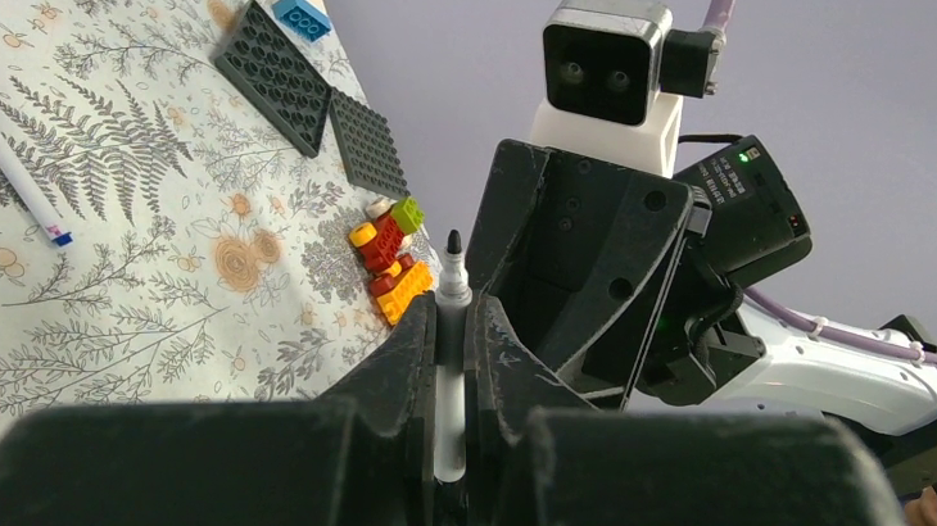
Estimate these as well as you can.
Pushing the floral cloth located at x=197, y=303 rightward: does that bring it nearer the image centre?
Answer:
Yes
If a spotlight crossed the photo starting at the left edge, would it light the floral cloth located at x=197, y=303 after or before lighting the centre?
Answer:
Before
